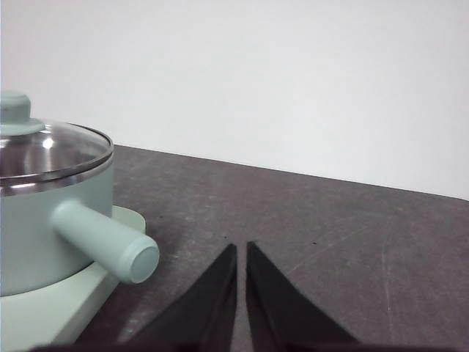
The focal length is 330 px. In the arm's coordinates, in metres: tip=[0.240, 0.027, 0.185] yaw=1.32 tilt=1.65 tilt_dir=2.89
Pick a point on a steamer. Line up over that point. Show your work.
Steamer: at (37, 235)
Spot straight below the gripper: below the picture
Gap right in the picture ≈ -0.141 m
Gap up in the picture ≈ 0.107 m
Picture right, in the arm's axes = (cos(yaw), sin(yaw)) = (cos(1.32), sin(1.32)) = (0.248, 0.969)
Picture up, in the arm's axes = (-sin(yaw), cos(yaw)) = (-0.969, 0.248)
Move = gap right * picture right + gap up * picture up = -0.141 * (0.248, 0.969) + 0.107 * (-0.969, 0.248) = (-0.139, -0.110) m
New position = tip + move = (0.240, 0.027) + (-0.139, -0.110) = (0.101, -0.083) m
Length of the move = sqrt((-0.139)^2 + (-0.110)^2) = 0.177 m
Already lined up (within 0.02 m)? 0.177 >= 0.02, so no
